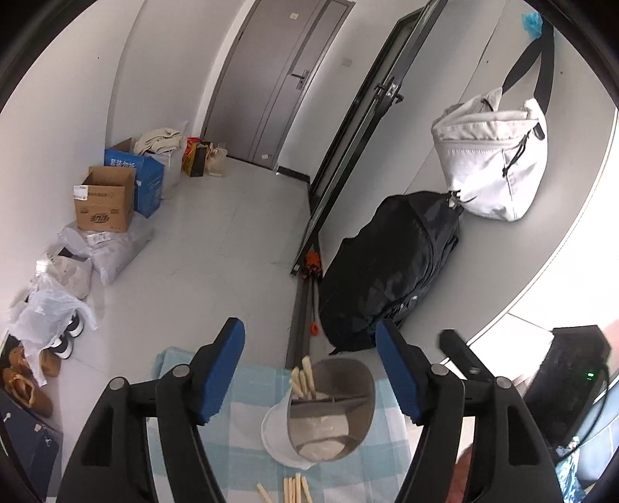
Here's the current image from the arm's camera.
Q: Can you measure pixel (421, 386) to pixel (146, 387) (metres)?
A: About 0.106 metres.
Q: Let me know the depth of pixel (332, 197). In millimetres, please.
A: About 952 millimetres.
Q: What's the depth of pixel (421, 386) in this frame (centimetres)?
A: About 7.3 centimetres.
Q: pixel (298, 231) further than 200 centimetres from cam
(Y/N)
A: N.
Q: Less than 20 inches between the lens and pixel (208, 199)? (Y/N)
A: N.
